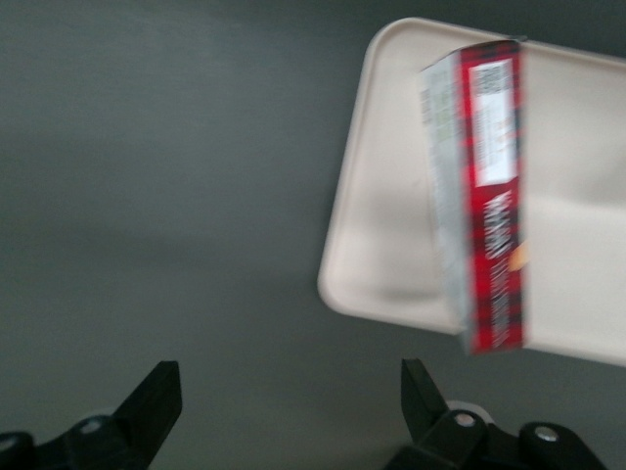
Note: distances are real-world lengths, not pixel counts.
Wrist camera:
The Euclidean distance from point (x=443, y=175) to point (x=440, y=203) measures 2.5 cm.
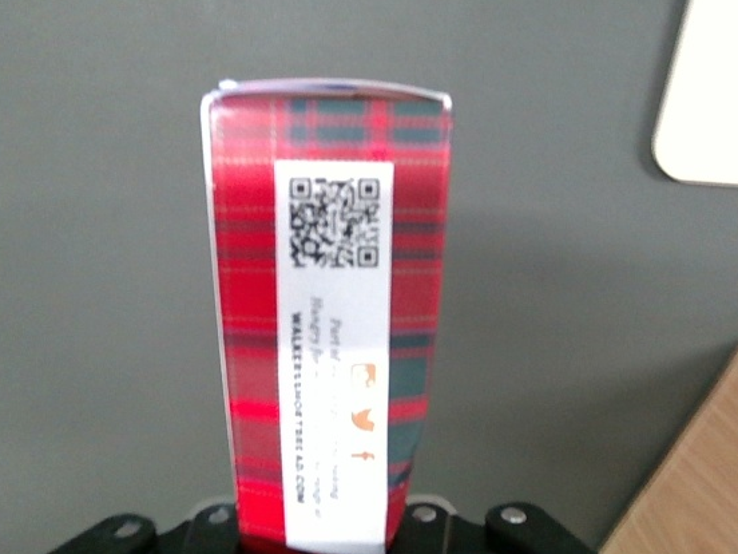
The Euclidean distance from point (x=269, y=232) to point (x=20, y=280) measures 55.0 cm.
